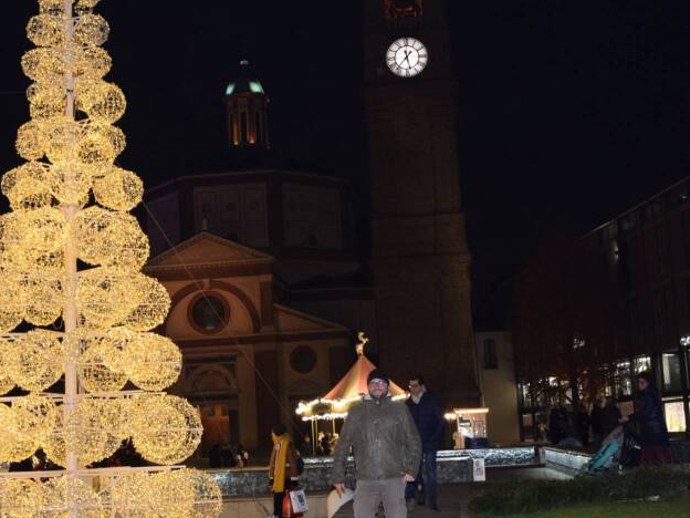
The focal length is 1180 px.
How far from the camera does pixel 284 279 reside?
68.7 meters

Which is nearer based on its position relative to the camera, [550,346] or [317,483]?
[317,483]

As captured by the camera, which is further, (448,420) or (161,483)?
(448,420)

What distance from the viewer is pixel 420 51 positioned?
169 ft

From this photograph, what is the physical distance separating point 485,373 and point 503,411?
2434 mm

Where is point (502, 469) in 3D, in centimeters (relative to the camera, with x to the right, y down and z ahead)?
(312, 417, 2335)

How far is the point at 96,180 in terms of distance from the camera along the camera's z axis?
49.0 ft

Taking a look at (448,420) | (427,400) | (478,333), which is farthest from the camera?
(478,333)

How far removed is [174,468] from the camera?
1452cm

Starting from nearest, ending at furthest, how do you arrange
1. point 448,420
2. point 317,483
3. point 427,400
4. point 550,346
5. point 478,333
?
point 427,400 < point 317,483 < point 448,420 < point 550,346 < point 478,333

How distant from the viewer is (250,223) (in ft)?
228

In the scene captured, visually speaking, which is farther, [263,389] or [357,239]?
[357,239]

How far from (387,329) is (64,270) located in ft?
120

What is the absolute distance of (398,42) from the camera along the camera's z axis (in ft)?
167

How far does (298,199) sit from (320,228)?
2.26 m

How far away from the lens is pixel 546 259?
2306 inches

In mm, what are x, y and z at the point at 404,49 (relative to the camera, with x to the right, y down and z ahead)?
(2574, -9128, 51193)

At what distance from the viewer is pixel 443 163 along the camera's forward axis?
5165 centimetres

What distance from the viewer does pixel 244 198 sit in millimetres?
69523

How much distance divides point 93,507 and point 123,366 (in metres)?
1.69

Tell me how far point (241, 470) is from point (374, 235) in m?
30.6

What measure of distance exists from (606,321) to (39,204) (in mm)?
45090

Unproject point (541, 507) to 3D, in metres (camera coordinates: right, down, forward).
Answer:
(2.26, 2.86, 13.58)
